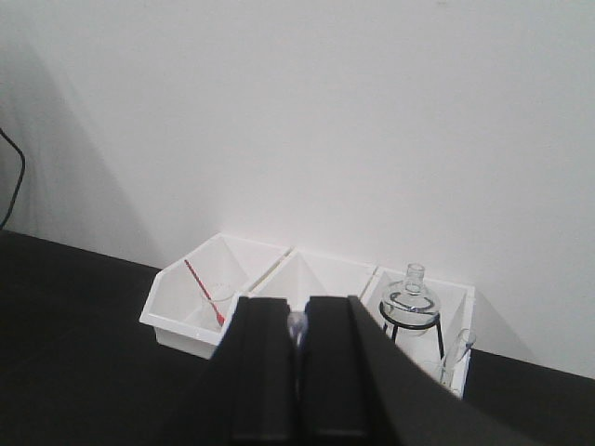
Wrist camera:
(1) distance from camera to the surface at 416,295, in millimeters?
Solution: approximately 625 millimeters
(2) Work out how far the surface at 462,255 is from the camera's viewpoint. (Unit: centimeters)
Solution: approximately 73.2 centimeters
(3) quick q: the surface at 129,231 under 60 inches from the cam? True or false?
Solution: true
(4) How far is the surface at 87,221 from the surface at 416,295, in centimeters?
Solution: approximately 75.2 centimeters
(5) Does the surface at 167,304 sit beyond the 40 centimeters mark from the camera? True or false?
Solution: true
